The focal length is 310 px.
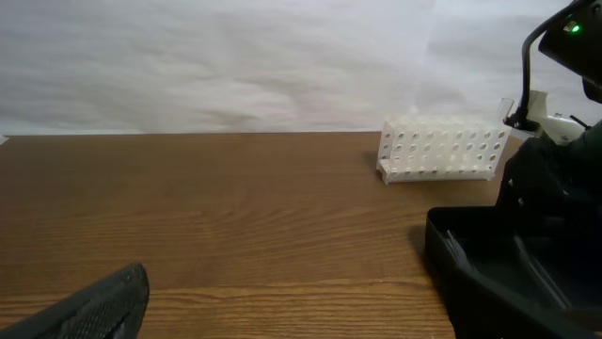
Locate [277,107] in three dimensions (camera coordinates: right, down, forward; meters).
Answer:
(-0.035, -0.126, 0.613)

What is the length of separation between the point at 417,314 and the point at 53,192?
49.8cm

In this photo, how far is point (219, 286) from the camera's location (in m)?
0.301

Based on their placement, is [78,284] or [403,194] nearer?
[78,284]

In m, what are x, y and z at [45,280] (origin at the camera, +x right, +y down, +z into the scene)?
(-0.252, 0.110, 0.304)

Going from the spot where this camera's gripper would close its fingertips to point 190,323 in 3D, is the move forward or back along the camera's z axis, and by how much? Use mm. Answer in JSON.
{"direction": "forward", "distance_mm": 170}

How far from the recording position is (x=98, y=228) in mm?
373

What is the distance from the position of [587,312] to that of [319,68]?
49.1 centimetres

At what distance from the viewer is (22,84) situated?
56.1 centimetres

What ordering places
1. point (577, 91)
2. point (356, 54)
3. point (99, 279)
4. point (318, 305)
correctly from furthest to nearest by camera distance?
1. point (577, 91)
2. point (356, 54)
3. point (99, 279)
4. point (318, 305)

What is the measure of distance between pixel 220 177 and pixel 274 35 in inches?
10.69

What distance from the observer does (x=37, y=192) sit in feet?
1.429

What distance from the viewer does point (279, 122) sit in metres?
0.630

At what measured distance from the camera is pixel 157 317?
0.271 m

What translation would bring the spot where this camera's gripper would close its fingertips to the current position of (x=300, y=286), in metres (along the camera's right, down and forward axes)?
(0.005, 0.079, 0.205)

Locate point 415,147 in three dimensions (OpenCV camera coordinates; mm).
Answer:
(177, -34, 449)

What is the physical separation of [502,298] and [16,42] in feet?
2.444

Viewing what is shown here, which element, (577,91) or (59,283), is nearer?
(59,283)

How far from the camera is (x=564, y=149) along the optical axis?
0.872 feet

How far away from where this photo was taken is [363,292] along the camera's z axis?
0.297 meters

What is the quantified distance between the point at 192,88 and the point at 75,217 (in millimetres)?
302

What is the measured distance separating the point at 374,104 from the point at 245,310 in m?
0.478

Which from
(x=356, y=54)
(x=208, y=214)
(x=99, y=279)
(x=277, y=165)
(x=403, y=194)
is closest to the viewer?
(x=99, y=279)

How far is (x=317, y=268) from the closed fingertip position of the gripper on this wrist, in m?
0.235

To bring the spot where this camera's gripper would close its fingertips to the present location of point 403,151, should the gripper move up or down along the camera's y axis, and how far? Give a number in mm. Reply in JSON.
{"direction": "up", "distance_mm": 65}

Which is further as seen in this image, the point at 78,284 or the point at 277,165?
the point at 277,165

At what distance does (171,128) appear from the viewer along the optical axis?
0.622 meters
